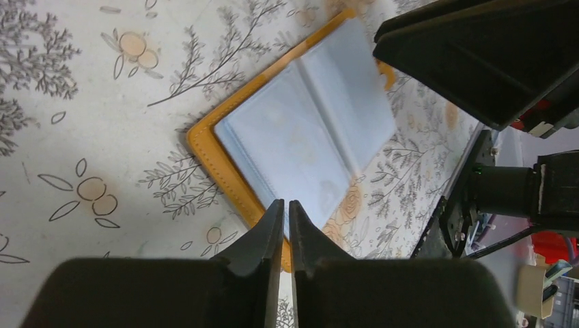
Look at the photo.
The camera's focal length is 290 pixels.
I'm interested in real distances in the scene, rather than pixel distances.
The straight-line distance between the spot at [239, 46] and the spot at [104, 234] is 11.0 centimeters.
distance from the spot at [372, 27] to the spot at [412, 248] is roughly 21.1 centimeters
By my estimate, the spot at [503, 84] is 14.9 centimeters from the camera.
In camera coordinates, the spot at [519, 296] has a depth of 61.2 centimeters.
The distance between the lens and the spot at [404, 77] is 27.6 centimeters.
Between the spot at [412, 248] and the spot at [104, 234], the one closer to the camera is the spot at [104, 234].
Comparing the spot at [239, 46] and the spot at [372, 27], the smaller distance from the camera belongs to the spot at [239, 46].
Straight-line distance, the spot at [503, 84] to the spot at [519, 296]: 67.3 centimeters.
